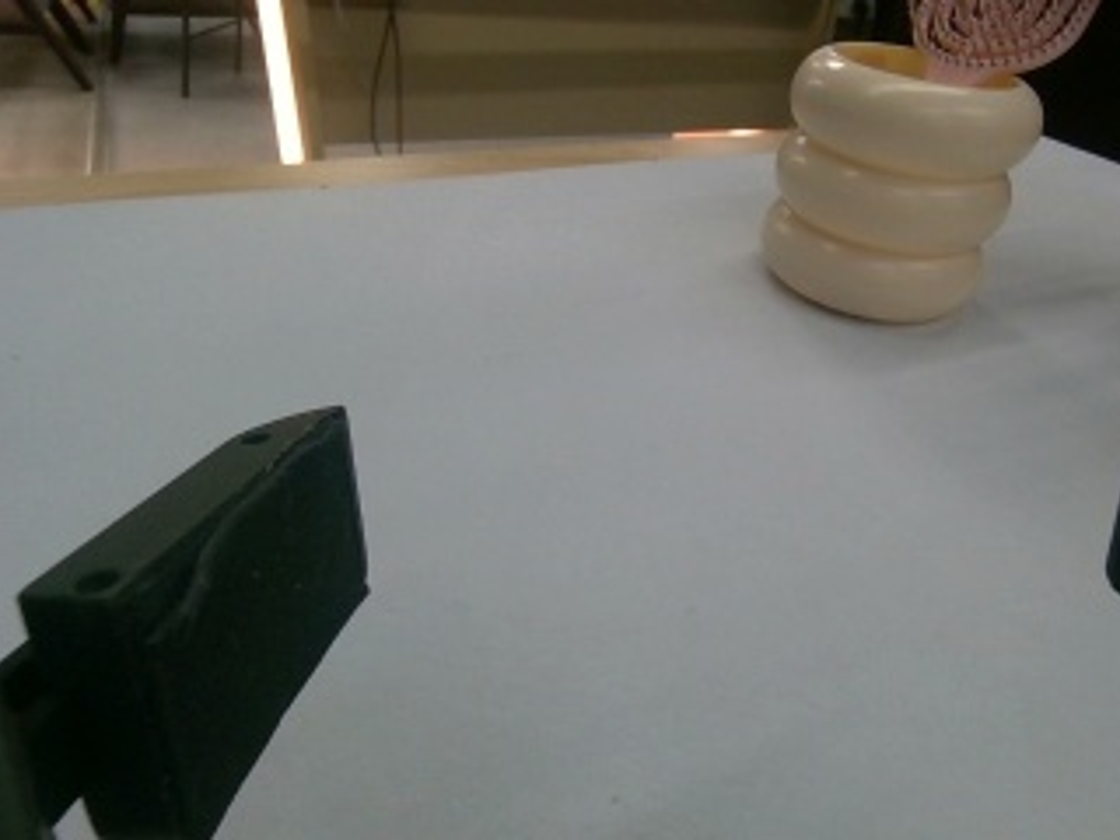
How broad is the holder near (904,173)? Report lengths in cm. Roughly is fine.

10 centimetres.

